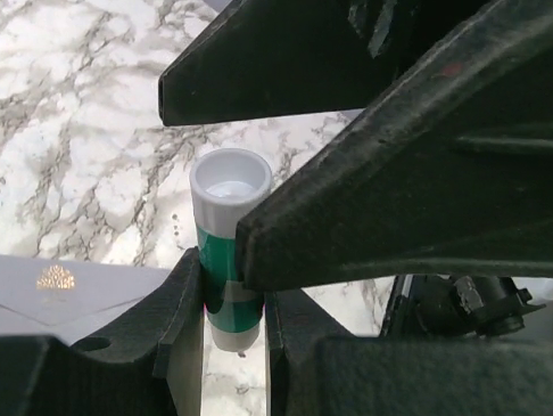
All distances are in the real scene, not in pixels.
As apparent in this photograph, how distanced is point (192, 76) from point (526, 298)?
1.482ft

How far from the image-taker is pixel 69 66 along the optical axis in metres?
0.506

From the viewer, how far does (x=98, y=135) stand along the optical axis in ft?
1.567

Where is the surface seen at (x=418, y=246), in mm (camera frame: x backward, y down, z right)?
(-74, 6, 23)

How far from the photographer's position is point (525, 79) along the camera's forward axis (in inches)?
2.35

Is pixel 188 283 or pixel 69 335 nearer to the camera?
pixel 188 283

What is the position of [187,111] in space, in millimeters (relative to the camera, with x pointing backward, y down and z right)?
(-118, -26, -24)

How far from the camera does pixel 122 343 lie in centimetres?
7.4

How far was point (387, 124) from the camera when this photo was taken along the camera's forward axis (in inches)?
2.48

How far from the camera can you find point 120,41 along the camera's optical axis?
0.569 m

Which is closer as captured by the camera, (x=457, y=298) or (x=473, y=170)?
(x=473, y=170)

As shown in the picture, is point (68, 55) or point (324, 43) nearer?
point (324, 43)

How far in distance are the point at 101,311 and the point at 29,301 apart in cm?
5.9

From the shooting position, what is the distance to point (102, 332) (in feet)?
0.260

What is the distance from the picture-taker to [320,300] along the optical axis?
0.520m

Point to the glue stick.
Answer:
[228,257]

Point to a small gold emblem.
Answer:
(54, 279)

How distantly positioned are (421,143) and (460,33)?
17 mm

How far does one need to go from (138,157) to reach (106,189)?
59 mm
